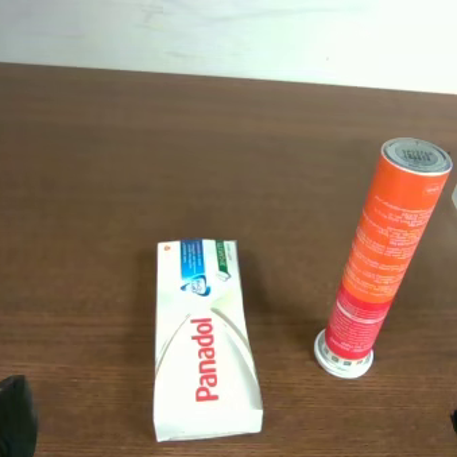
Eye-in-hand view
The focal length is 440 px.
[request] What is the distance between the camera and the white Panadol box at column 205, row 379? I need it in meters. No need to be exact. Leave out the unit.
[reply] 0.21
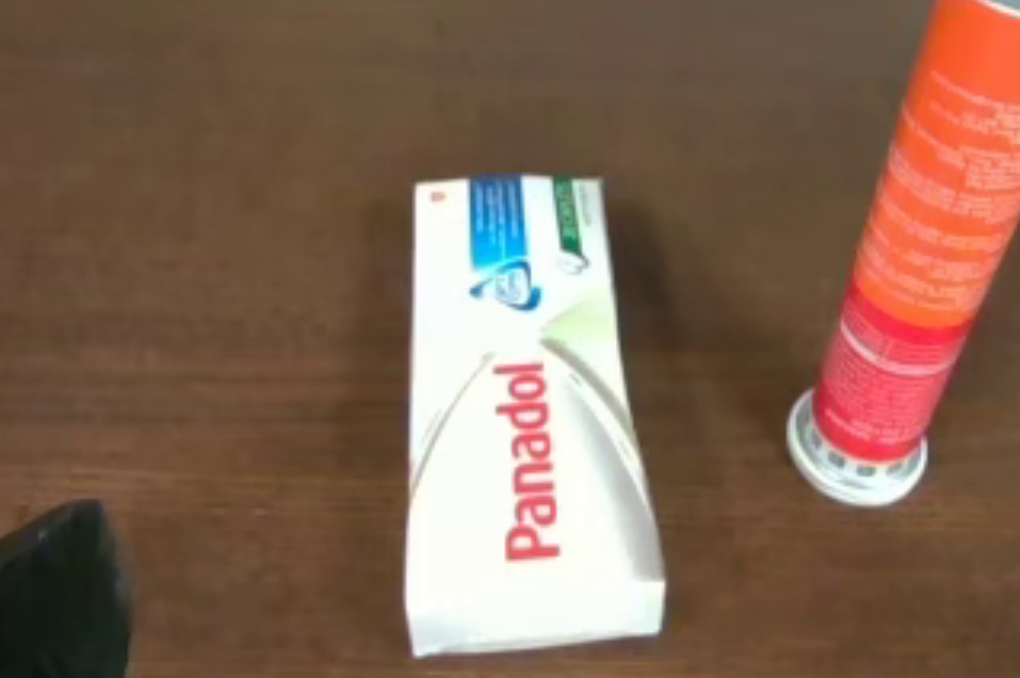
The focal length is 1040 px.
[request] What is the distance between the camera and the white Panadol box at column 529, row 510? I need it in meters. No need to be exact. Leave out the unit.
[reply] 0.21
